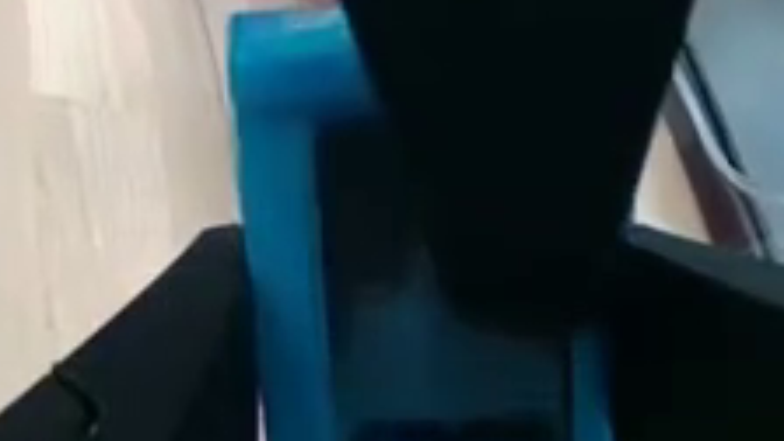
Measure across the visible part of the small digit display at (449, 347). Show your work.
True span ≈ 1.9 cm
Opposite edges: (334, 358), (550, 339)
Span in pixels = √((550 - 334)² + (358 - 339)²) = 217 px
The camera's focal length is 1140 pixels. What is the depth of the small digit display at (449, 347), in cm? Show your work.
Distance = focal length · true span / span in pixels = 1140 · 1.9 / 217 = 10.0 cm
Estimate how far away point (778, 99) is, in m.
2.454
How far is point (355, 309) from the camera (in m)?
0.099
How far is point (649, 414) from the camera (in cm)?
8.8
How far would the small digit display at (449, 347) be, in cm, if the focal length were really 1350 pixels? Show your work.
Distance = focal length · true span / span in pixels = 1350 · 1.9 / 217 = 11.8 cm
